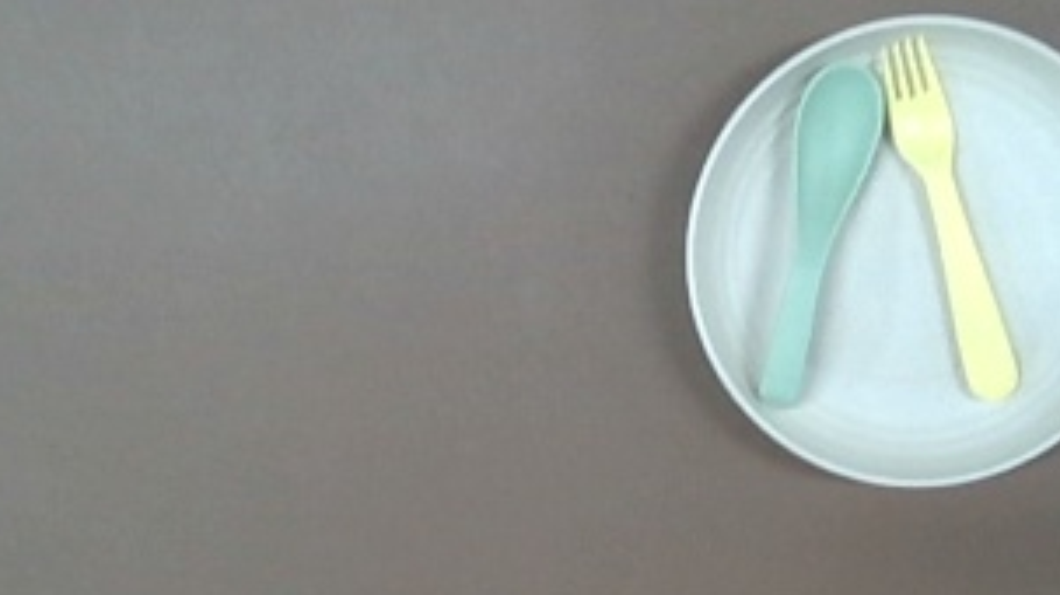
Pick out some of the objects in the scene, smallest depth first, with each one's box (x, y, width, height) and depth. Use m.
- teal spoon: [759, 63, 126, 343]; 0.573 m
- yellow fork: [882, 35, 140, 367]; 0.579 m

